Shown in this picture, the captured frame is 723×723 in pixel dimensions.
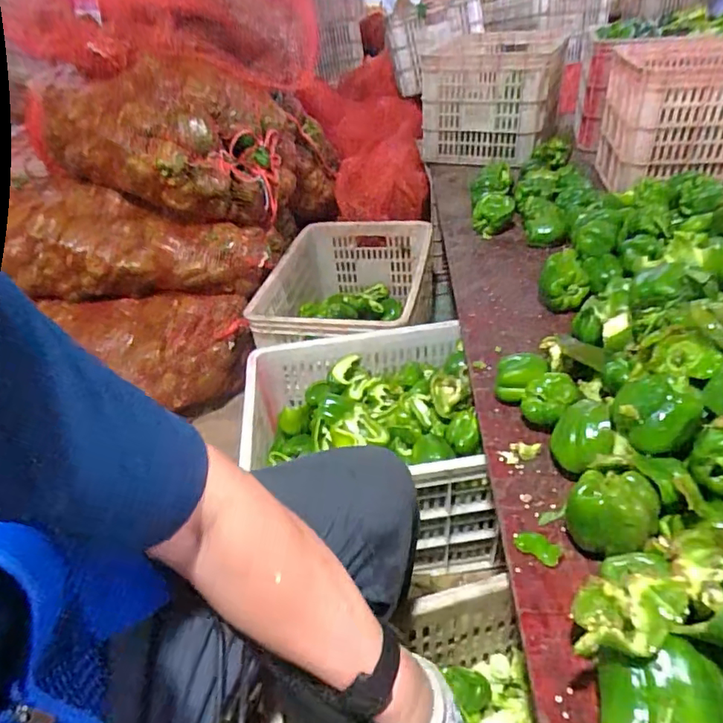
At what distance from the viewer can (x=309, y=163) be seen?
152.0cm

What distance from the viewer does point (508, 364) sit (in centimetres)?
73.3

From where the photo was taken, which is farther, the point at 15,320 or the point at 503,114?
the point at 503,114

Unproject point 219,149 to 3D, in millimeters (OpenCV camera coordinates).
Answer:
(-307, -456, 1140)

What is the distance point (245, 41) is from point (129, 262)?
0.580 meters

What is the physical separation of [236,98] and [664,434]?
1.139 meters

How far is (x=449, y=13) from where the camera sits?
201.6 cm

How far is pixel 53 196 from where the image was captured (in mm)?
1369

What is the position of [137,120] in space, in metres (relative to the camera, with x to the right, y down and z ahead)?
(-0.495, -0.533, 1.166)

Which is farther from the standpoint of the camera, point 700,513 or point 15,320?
point 700,513

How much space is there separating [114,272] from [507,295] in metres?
0.894

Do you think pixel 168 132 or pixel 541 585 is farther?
pixel 168 132

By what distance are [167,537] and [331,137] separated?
64.61 inches

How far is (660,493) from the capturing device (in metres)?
0.518

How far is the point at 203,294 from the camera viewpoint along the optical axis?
1234mm

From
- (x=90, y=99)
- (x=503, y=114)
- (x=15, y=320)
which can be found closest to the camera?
(x=15, y=320)

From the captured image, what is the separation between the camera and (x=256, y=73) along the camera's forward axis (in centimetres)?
126.5

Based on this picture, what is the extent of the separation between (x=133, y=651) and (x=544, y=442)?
1.644ft

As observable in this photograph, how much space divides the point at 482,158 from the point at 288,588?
1375 millimetres

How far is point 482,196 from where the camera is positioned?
118.1 cm

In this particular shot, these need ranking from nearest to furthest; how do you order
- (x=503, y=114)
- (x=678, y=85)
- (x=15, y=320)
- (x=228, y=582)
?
(x=15, y=320) < (x=228, y=582) < (x=678, y=85) < (x=503, y=114)

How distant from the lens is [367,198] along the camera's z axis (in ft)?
5.024

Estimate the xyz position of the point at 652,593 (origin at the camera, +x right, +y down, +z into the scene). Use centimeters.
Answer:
(23.5, 18.7, 42.7)
